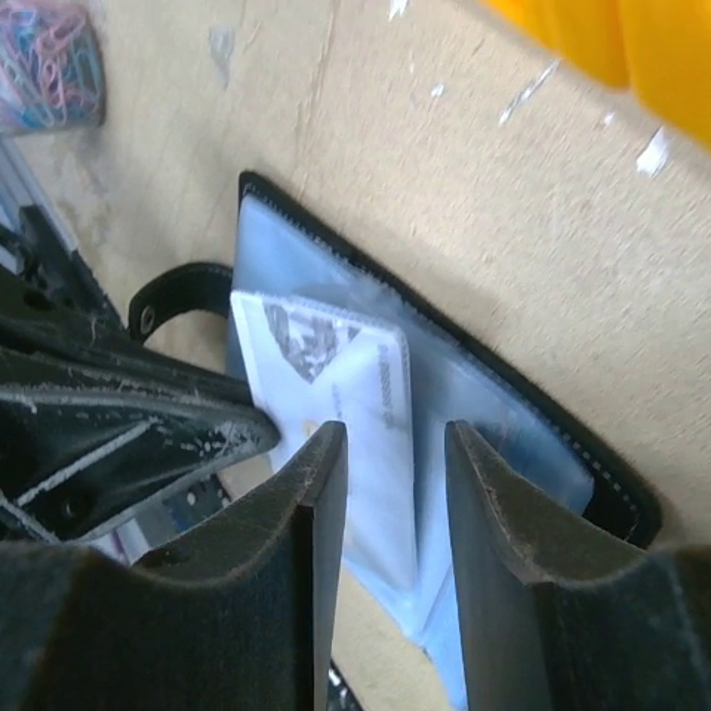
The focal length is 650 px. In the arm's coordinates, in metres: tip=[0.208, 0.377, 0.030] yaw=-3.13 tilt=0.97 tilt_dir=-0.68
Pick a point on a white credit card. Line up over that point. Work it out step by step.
White credit card: at (323, 354)
Where the gripper would land: (440, 414)
Error right in the image ~ -0.028 m
Error up in the image ~ 0.012 m
Image right, in the arm's axes = (cos(yaw), sin(yaw)) = (cos(-3.13), sin(-3.13)) = (-1.000, -0.012)
Image up, in the arm's axes = (-sin(yaw), cos(yaw)) = (0.012, -1.000)
Move = error right * image right + error up * image up = -0.028 * (-1.000, -0.012) + 0.012 * (0.012, -1.000) = (0.028, -0.012) m
Goal = tip + move = (0.208, 0.377) + (0.028, -0.012) = (0.236, 0.365) m
Distance to move = sqrt(0.028**2 + (-0.012)**2) = 0.030 m
Lined up before moving (within 0.02 m)? 0.030 >= 0.02, so no
